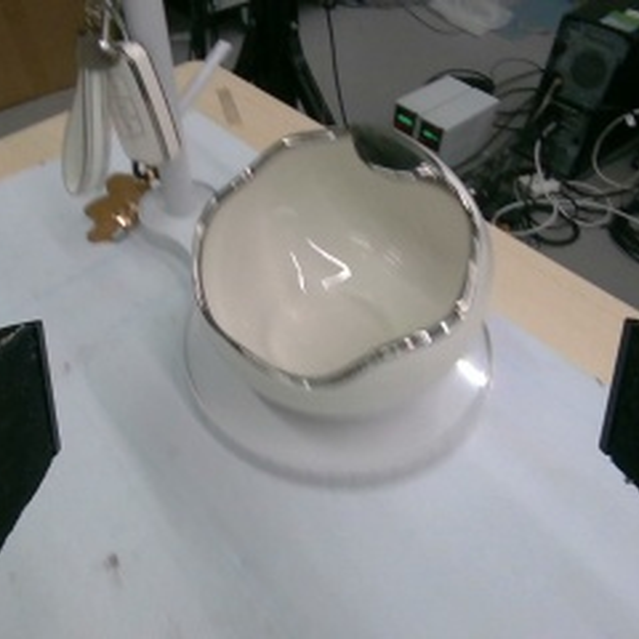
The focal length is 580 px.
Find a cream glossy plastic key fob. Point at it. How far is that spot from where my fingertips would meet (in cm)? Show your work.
Where the fingertips would meet: pixel (311, 352), depth ≈ 11.2 cm
Cream glossy plastic key fob: pixel (142, 118), depth ≈ 31.9 cm
Ahead = object depth - fingertip depth = 31.9 - 11.2 = 20.7 cm
Right of the fingertips ≈ -7.7 cm
Down from the fingertips ≈ -11.7 cm
Distance = sqrt(ahead^2 + right^2 + down^2) = sqrt(20.7^2 + (-7.7)^2 + (-11.7)^2) = 25.0 cm
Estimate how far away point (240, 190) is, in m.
0.28
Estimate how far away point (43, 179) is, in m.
0.44
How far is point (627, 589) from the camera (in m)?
0.24
